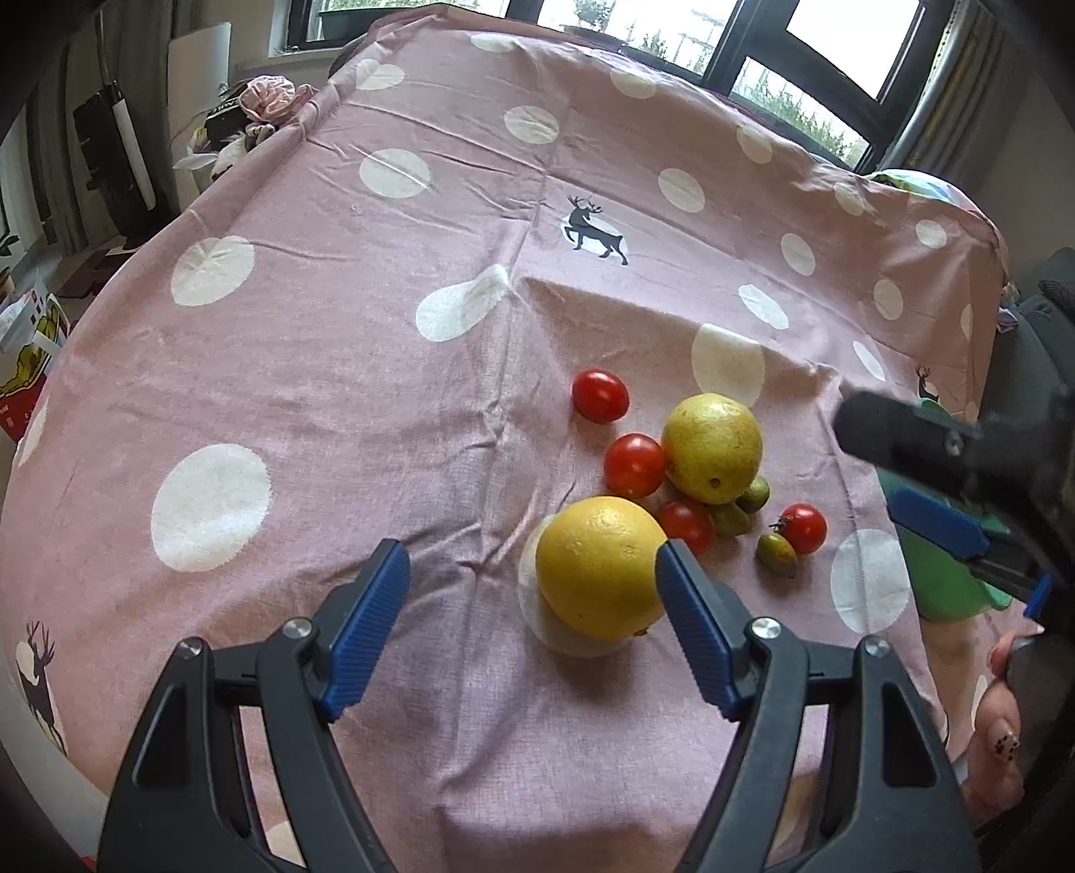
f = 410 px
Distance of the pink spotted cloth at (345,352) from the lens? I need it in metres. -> 0.213
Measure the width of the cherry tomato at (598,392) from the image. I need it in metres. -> 0.031
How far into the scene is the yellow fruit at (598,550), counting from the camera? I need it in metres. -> 0.134
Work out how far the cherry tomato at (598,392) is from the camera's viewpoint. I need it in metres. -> 0.218
